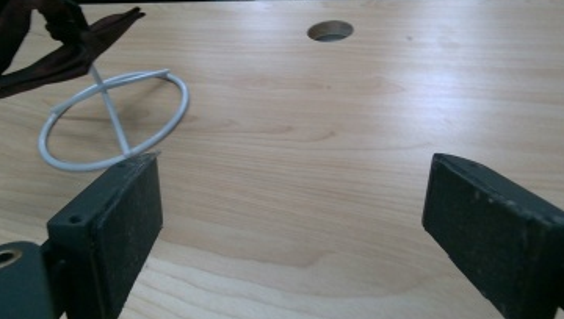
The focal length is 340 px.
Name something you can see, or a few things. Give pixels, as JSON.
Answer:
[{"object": "bow tie", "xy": [52, 44]}]

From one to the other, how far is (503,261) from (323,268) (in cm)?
12.1

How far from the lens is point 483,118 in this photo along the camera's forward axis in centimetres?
24.8

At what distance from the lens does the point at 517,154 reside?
22.2cm

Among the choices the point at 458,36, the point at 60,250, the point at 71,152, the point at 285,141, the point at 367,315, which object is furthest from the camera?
the point at 458,36

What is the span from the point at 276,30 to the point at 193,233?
10.40 inches

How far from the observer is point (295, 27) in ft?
1.25

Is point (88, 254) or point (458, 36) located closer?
point (88, 254)

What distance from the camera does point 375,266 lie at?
0.597ft

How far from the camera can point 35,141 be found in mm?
292

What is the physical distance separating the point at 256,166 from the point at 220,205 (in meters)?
0.04

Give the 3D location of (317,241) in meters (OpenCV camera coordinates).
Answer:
(0.020, 0.047, 0.195)

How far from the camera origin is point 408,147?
237 mm

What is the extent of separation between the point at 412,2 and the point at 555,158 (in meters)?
0.25

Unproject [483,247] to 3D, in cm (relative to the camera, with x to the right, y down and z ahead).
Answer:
(4.4, 1.9, 7.7)

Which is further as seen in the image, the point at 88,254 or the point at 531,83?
the point at 531,83

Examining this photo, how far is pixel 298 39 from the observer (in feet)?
1.18

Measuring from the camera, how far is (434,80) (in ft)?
0.93
